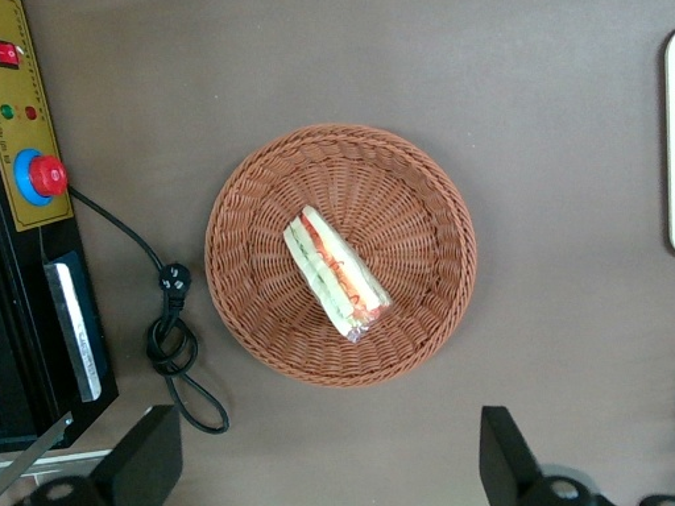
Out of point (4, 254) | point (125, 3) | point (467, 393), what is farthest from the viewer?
point (467, 393)

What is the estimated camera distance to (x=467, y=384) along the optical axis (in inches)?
25.04

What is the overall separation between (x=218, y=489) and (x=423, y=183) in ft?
1.606

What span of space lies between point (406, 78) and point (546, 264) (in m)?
0.271

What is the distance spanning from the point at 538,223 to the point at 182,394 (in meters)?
0.489

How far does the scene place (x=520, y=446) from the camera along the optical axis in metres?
0.120

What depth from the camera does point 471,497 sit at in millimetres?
674

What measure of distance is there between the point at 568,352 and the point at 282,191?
400mm

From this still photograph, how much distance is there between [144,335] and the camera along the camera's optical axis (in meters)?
0.649

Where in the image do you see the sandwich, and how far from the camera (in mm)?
(335, 270), 517 mm

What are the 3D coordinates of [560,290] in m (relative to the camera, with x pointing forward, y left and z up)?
(0.600, -0.270, -0.045)

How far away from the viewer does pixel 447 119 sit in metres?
0.563

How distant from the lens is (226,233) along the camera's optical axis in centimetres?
56.5

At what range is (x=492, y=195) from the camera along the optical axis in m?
0.579

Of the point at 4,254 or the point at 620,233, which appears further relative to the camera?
the point at 620,233

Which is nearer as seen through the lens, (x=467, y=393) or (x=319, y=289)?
(x=319, y=289)

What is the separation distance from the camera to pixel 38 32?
0.572 meters

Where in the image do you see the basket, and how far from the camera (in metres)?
[422,190], 0.556 metres

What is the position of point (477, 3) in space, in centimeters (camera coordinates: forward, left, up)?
(53.2, -15.0, 26.7)
